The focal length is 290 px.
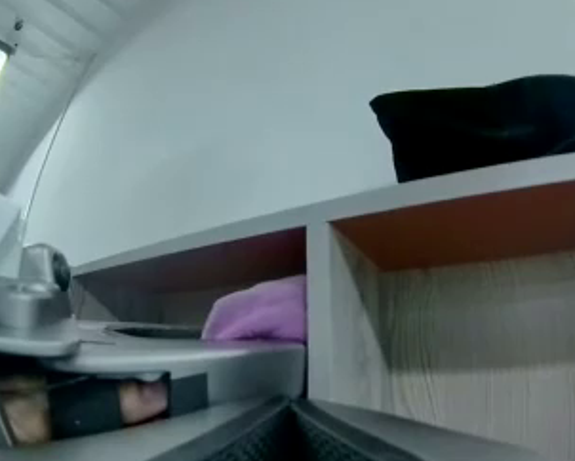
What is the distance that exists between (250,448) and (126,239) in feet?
1.69

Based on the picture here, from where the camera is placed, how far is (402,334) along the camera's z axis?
0.22m

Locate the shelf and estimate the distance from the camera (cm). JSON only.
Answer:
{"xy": [543, 326], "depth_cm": 16.5}

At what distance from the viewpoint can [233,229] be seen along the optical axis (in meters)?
0.17

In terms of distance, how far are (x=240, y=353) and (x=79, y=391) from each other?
0.174ft

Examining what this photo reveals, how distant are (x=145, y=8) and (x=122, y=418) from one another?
1.76 m

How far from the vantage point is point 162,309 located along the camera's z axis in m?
0.38

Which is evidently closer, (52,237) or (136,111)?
(136,111)

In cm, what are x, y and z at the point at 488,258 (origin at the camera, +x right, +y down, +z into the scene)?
(15.6, 1.9, 19.5)

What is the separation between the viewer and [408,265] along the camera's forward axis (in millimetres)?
220

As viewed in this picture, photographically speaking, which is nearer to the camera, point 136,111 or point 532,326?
point 532,326

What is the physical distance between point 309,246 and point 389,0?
0.44 meters

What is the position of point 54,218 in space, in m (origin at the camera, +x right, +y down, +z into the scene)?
(-0.799, -0.056, 0.827)

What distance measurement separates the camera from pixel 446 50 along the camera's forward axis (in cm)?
28.5

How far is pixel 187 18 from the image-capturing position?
0.75 m

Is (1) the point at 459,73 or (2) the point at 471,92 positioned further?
(1) the point at 459,73

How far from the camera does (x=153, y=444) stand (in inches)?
2.38

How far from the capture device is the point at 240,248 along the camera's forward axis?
18.2 centimetres
